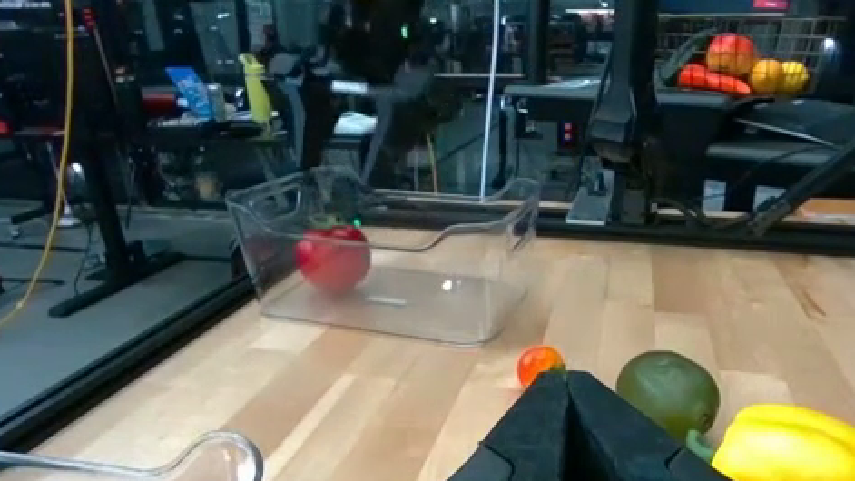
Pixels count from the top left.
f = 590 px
After rotating this photo by 360 degrees, is the tomato at (331, 264) to the right or left of the green avocado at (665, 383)?
left

Horizontally speaking, is the pepper at (794, 454) between the tomato at (331, 264) and the right edge of the image?
yes

In a camera frame with z pointing forward, is the z-offset from the pepper at (794, 454) to the tomato at (331, 264) positive or negative?
positive

Does the green avocado sit sideways between the pepper at (794, 454) and the image's right edge?
no

If the true camera distance of the pepper at (794, 454) were mistakenly recorded as the distance of the tomato at (331, 264), would the recorded value for the tomato at (331, 264) be too high or too low?
too low

